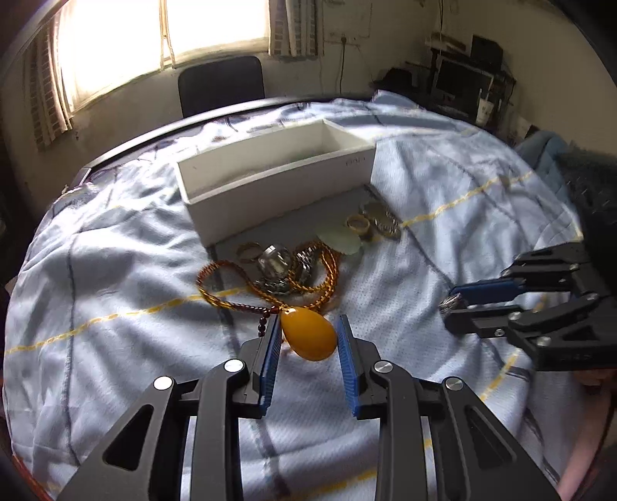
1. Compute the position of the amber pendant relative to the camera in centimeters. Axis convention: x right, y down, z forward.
(0.0, 3.5, 11.1)
